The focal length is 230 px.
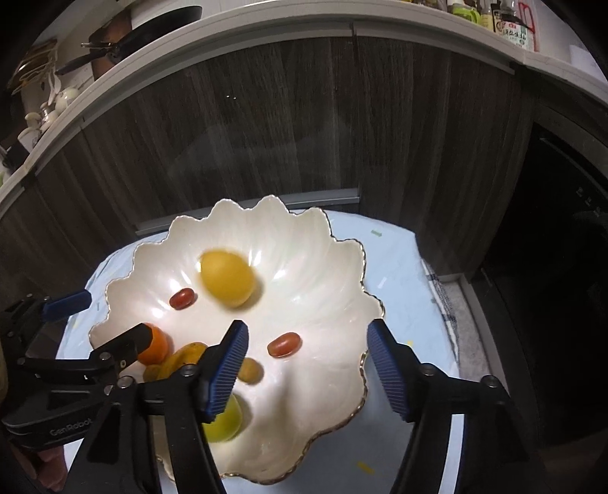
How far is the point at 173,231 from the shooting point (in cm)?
25.6

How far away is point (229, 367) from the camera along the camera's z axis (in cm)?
8.6

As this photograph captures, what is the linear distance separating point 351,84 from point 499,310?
0.666m

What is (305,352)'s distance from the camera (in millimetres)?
198

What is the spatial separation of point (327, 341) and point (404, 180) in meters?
0.394

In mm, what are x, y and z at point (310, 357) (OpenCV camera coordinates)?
(2, 83, 192)

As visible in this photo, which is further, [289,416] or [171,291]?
[171,291]

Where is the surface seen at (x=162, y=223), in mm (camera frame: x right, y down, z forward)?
(-360, -94, 496)

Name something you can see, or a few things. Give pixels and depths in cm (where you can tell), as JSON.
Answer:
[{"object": "yellow mango", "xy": [182, 359]}, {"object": "dark appliance", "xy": [562, 266]}, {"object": "green fruit", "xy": [224, 422], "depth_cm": 13.1}, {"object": "white scalloped bowl", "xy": [323, 288], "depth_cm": 21.8}, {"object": "blurred yellow lemon", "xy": [227, 278], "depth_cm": 20.7}, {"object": "pan", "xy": [144, 30]}]

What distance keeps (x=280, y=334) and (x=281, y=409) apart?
0.242 feet

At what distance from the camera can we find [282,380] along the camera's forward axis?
183 mm

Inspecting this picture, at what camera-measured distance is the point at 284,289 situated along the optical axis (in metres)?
0.245

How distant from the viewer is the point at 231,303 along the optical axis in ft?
0.724

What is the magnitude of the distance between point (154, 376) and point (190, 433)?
175 mm

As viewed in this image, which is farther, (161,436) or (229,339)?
(161,436)

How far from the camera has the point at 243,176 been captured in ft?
1.427

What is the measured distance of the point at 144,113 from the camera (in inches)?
11.78

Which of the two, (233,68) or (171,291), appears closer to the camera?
(171,291)
